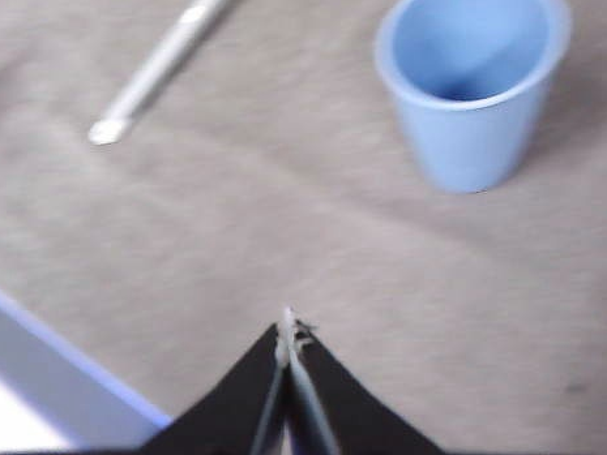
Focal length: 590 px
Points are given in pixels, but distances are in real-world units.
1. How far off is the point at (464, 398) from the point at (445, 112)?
Approximately 0.151 m.
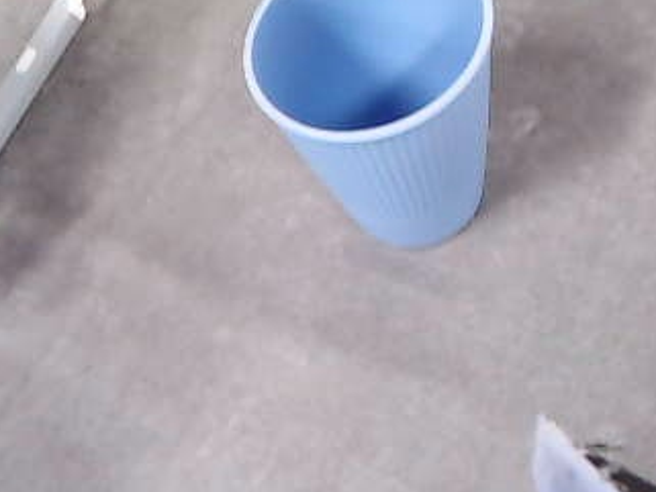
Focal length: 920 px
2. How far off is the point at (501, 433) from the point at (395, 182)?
Approximately 0.103 m.
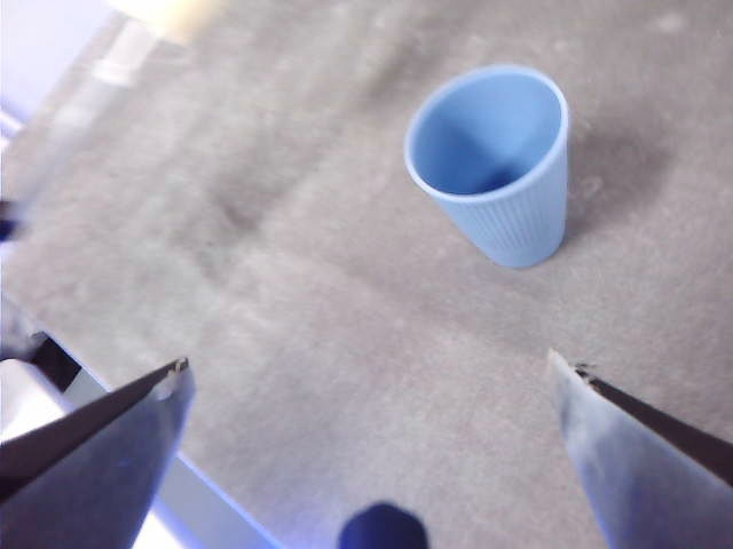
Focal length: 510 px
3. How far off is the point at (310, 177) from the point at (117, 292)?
Approximately 0.218 m.
